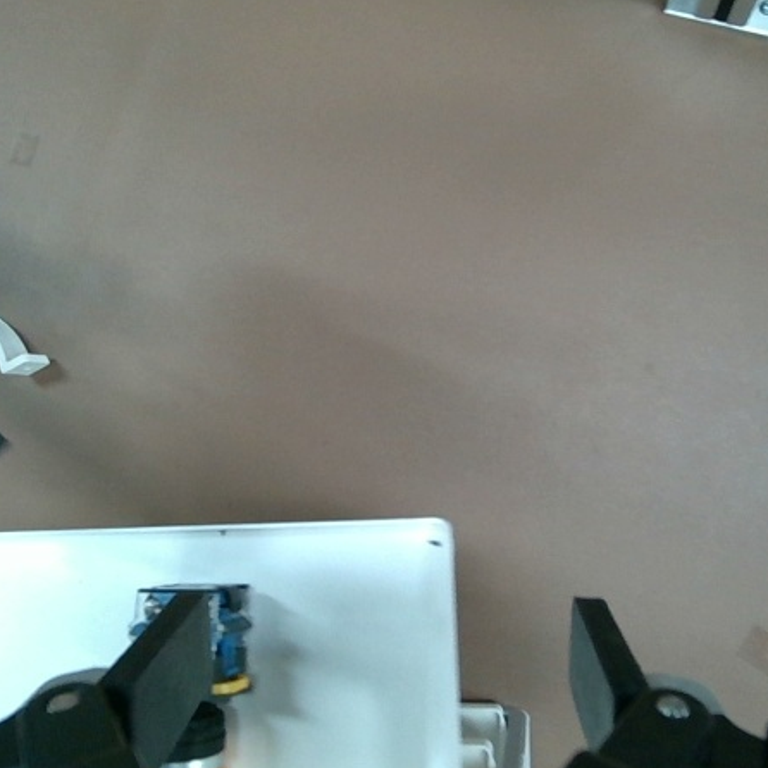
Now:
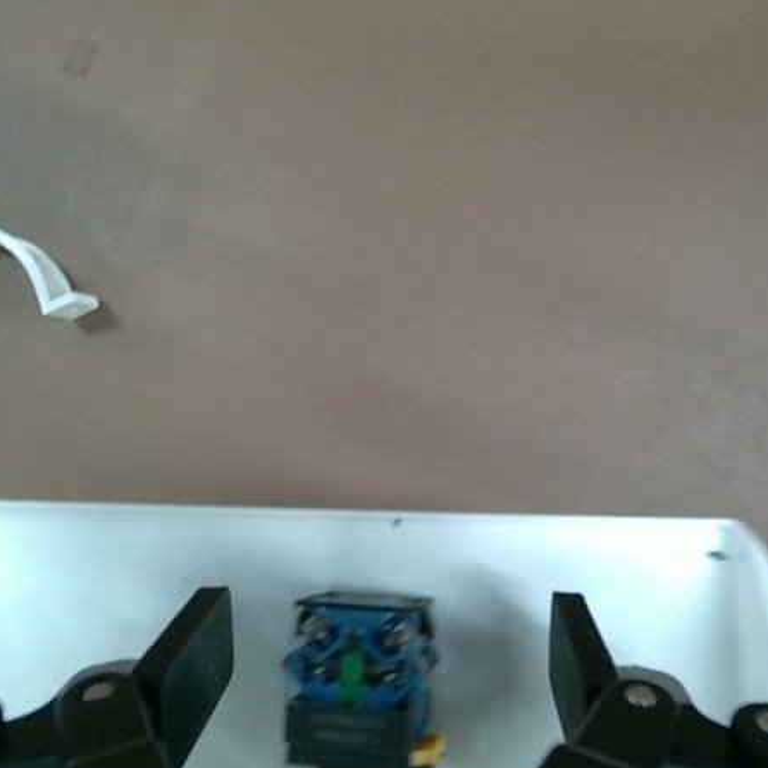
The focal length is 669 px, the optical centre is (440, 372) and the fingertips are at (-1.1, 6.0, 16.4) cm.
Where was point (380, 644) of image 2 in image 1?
[200, 615]
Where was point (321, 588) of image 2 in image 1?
[171, 581]
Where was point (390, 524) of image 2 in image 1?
[218, 533]
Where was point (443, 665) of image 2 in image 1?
[258, 630]
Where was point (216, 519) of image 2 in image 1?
[100, 537]
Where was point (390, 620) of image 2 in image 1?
[204, 598]
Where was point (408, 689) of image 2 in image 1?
[217, 645]
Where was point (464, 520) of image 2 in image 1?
[269, 528]
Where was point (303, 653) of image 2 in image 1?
[147, 624]
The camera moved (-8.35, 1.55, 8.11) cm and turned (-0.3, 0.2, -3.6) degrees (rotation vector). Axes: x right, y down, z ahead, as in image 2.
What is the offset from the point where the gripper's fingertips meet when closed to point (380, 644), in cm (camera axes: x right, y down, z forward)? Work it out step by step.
Same point in image 1: (200, 615)
Lens distortion: small
With the camera's turn undone = (200, 615) rotated by (0.3, -0.2, 3.6) degrees = (183, 596)
Parallax in x = 183 - 380 = -197 px
Pixels from centre = 183 - 440 = -257 px
Depth = (focal length * move right - pixels from centre * move ahead) / parallax = (669 * (-8.35) - (-257) * 8.11) / (-197) = (-5586.15 - (-2084.27)) / (-197) = -3501.88 / (-197) = 17.8 cm
Right of the camera = (x - centre x) * depth / focal length = (380 - 440) * 17.8 / 669 = -1.6 cm
Down from the camera = (y - centre y) * depth / focal length = (644 - 372) * 17.8 / 669 = 7.2 cm
From the fingertips = (right, down, depth) - fingertips = (-1.6, 7.2, 17.8) - (-1.1, 6.0, 16.4) = (-0.5, 1.2, 1.4) cm
Would closing now pinch that exact spot? maybe
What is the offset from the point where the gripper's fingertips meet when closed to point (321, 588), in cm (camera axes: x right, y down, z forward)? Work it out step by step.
Same point in image 1: (171, 581)
Lens distortion: small
With the camera's turn undone = (171, 581) rotated by (0.3, -0.2, 3.6) degrees = (156, 560)
Parallax in x = 156 - 321 = -165 px
Pixels from centre = 156 - 440 = -284 px
Depth = (focal length * move right - pixels from centre * move ahead) / parallax = (669 * (-8.35) - (-284) * 8.11) / (-165) = (-5586.15 - (-2303.24)) / (-165) = -3282.91 / (-165) = 19.9 cm
Right of the camera = (x - centre x) * depth / focal length = (321 - 440) * 19.9 / 669 = -3.5 cm
Down from the camera = (y - centre y) * depth / focal length = (588 - 372) * 19.9 / 669 = 6.4 cm
From the fingertips = (right, down, depth) - fingertips = (-3.5, 6.4, 19.9) - (-1.1, 6.0, 16.4) = (-2.4, 0.4, 3.5) cm
Would closing now pinch that exact spot? no
